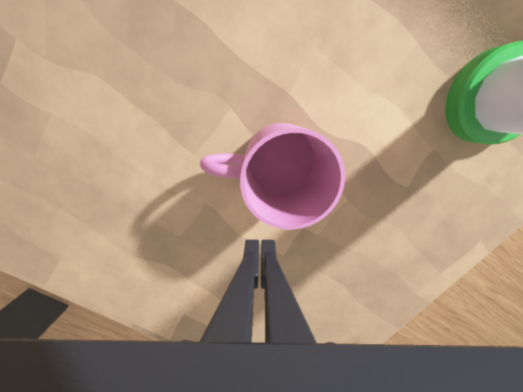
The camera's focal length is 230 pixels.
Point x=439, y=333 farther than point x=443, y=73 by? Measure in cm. about 135.6 cm
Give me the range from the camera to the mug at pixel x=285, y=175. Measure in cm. about 25.2 cm
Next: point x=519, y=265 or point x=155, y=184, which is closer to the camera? point x=155, y=184
